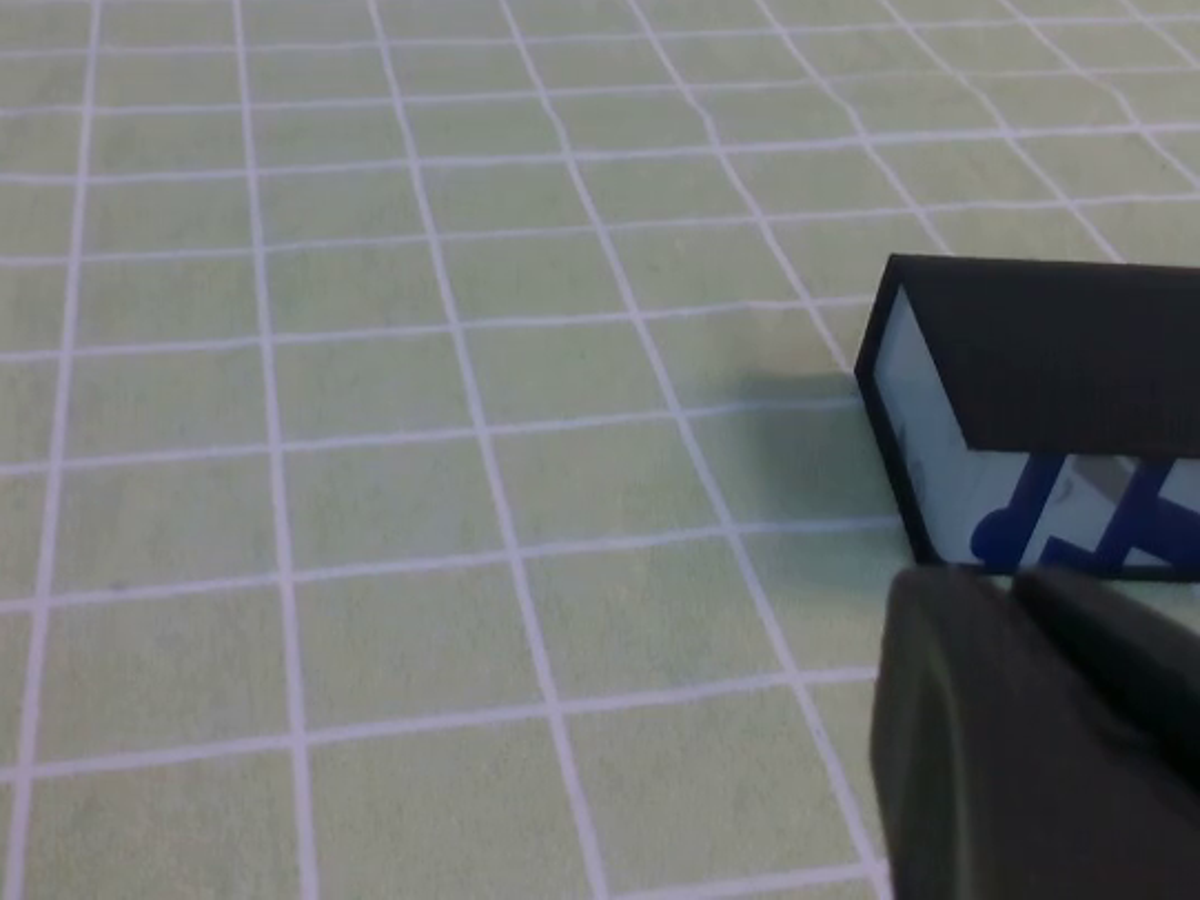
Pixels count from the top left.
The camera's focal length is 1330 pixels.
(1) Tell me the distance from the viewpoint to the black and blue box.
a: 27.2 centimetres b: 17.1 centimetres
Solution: a
